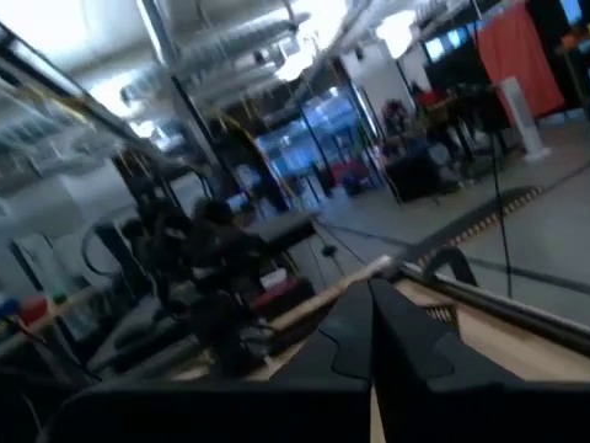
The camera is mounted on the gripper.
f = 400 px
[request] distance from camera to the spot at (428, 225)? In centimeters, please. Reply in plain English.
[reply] The spot at (428, 225) appears at a camera distance of 395.0 centimeters.
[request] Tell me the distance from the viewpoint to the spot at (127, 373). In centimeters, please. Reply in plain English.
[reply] Relative to the camera, the spot at (127, 373) sits at a depth of 113.2 centimeters.
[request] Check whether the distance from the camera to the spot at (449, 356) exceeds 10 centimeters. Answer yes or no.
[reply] no
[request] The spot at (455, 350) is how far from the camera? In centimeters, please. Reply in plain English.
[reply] From where the picture was taken, the spot at (455, 350) is about 6.3 centimeters away.
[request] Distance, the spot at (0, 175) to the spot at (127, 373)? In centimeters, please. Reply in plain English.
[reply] The distance from the spot at (0, 175) to the spot at (127, 373) is 418.4 centimeters.
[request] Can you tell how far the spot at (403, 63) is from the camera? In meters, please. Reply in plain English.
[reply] In camera coordinates, the spot at (403, 63) has a depth of 5.393 meters.
